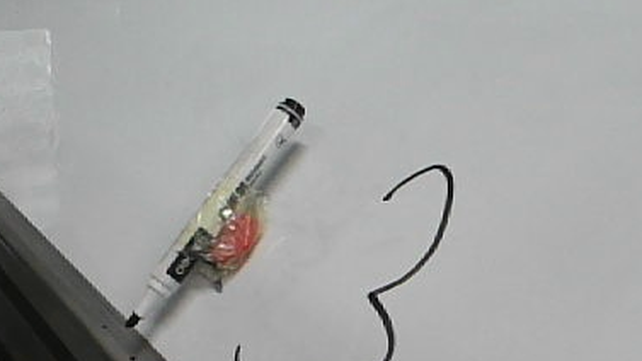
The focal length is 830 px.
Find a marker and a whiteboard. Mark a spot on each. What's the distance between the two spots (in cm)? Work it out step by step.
Marker: at (283, 121), depth ~ 41.4 cm
Whiteboard: at (574, 22), depth ~ 38.2 cm
Difference in the image plane ~ 13.9 cm
Depth difference = 41.4 - 38.2 = 3.2 cm
Total distance = sqrt(difference in the image plane**2 + depth difference**2) = sqrt(13.9**2 + 3.2**2) = 14.3 cm
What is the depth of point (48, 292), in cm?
47.7
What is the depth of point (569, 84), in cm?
36.4
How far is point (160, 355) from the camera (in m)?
0.401
